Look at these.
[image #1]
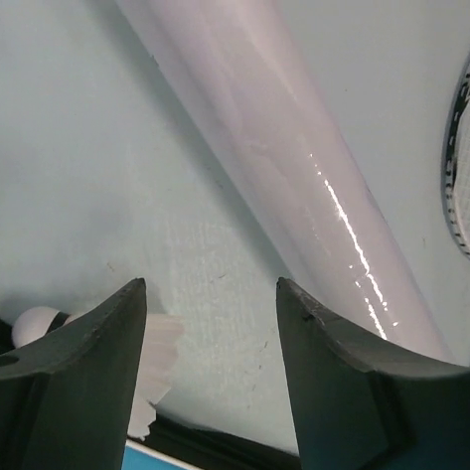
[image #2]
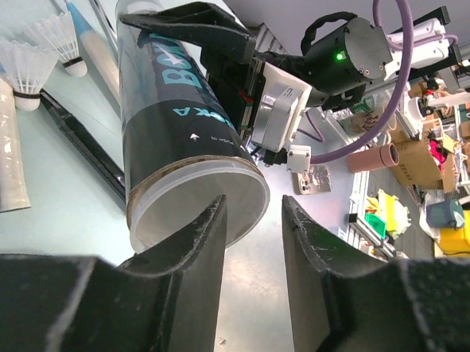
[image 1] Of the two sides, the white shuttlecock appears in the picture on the left.
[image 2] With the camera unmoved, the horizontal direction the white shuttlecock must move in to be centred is right.
